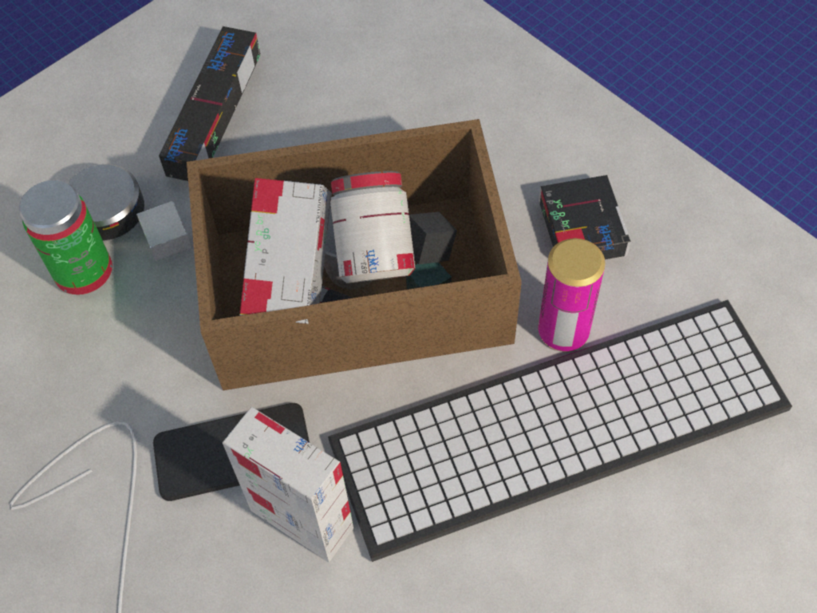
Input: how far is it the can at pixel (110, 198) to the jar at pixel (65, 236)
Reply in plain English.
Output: ~12 centimeters
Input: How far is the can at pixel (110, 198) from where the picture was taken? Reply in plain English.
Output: It's about 121 centimeters away.
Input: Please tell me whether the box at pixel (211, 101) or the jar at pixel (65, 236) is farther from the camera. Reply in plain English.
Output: Looks like the box.
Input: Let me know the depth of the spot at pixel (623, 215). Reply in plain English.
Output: I'd say 122 centimeters.
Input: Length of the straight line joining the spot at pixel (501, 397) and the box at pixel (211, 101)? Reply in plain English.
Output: It comes to 48 centimeters.
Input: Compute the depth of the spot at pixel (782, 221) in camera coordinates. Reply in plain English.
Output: I'd say 121 centimeters.
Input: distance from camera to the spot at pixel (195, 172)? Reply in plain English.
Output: Maybe 112 centimeters.
